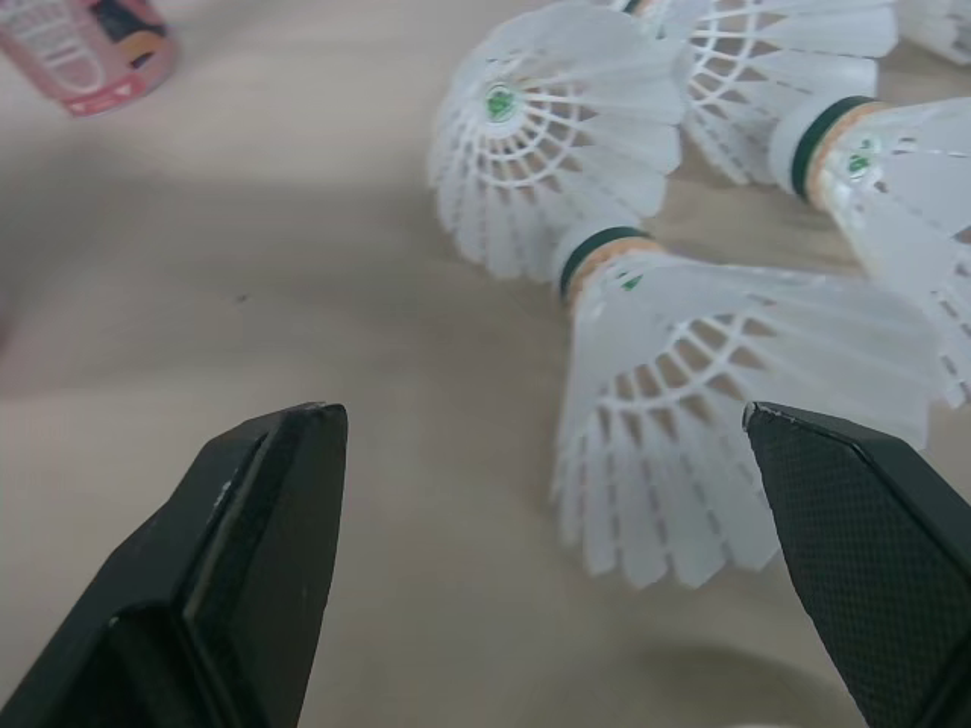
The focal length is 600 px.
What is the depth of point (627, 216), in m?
0.157
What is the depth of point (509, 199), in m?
0.168
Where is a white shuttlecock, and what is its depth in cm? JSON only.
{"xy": [562, 114], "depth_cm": 17.0}
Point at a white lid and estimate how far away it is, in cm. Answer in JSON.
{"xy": [786, 137], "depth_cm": 15.4}
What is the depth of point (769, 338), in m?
0.117
